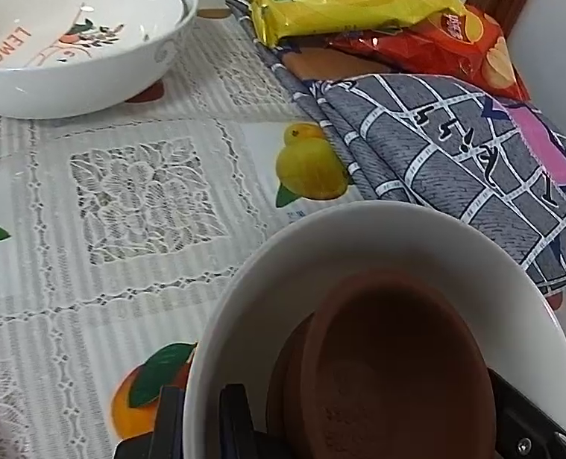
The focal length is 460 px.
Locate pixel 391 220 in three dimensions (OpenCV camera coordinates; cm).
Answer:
(3.1, -0.3, 13.0)

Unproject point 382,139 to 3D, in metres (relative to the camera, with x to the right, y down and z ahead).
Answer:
(0.062, -0.055, 0.274)

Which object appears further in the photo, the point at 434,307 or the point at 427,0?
the point at 427,0

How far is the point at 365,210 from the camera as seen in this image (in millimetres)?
125

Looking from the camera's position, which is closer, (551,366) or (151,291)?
(551,366)

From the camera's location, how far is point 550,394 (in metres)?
0.123

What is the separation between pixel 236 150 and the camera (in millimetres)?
294

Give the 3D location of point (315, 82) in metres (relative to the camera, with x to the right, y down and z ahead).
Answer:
(0.029, -0.117, 0.354)

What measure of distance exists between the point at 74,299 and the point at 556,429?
211mm

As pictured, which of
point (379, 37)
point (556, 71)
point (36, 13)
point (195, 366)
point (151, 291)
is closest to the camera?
point (195, 366)

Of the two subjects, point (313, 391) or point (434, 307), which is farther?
point (434, 307)

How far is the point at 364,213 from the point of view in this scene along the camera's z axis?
12.5 cm

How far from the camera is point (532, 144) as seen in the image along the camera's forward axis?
0.348 meters

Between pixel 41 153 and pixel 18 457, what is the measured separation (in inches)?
6.92

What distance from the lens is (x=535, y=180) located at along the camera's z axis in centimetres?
33.3

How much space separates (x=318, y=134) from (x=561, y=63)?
0.418 m

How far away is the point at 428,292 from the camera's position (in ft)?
0.407

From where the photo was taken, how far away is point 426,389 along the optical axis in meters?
0.125

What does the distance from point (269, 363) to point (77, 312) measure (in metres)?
0.131

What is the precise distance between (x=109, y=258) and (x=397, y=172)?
17.2 cm

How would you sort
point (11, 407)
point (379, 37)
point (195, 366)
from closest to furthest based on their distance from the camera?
point (195, 366)
point (11, 407)
point (379, 37)

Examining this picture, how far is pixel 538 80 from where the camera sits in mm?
535

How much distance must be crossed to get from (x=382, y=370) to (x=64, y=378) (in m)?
0.142
